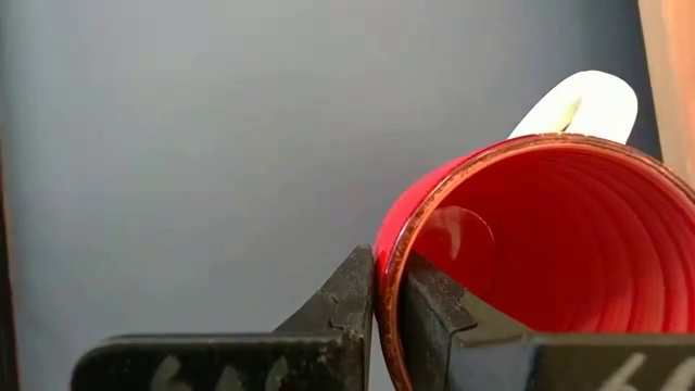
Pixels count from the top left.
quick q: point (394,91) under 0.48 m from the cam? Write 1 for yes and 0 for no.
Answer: 1
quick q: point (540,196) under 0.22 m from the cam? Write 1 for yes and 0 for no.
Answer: 1
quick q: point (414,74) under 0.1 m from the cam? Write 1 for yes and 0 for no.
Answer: 0
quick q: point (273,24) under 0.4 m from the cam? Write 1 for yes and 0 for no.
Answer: 1
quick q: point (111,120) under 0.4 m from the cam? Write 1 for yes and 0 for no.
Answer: 1
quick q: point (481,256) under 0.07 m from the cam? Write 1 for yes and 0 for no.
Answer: 0
